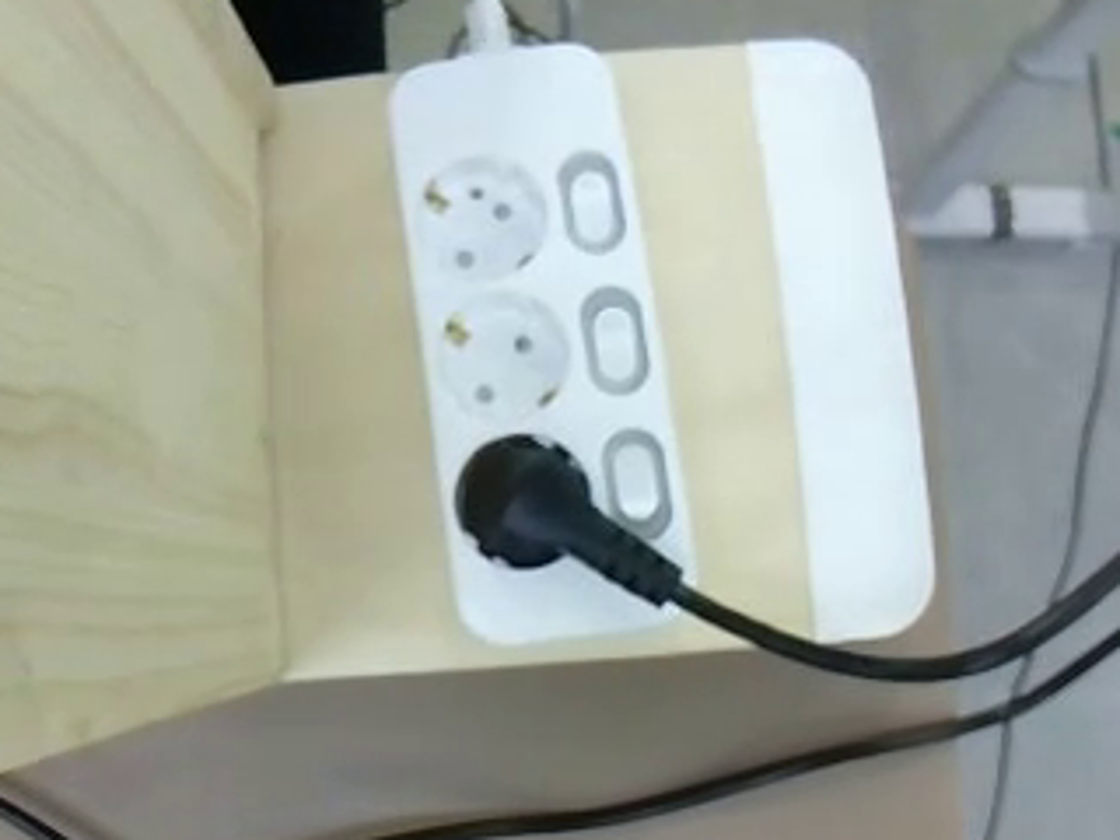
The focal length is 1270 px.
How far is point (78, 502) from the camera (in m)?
0.229
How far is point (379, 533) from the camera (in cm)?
40.0
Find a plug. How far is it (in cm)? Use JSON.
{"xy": [526, 509], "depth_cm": 32.2}
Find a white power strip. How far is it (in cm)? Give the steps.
Position in the image: (519, 211)
Edge pixels: (422, 360), (654, 329)
Size in the image = √((654 - 422)² + (360 - 329)²) = 234 px
Actual size ≈ 6.7 cm
Distance = focal length · actual size / size in the image = 1270 · 6.7 / 234 = 36.4 cm
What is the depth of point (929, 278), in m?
1.342
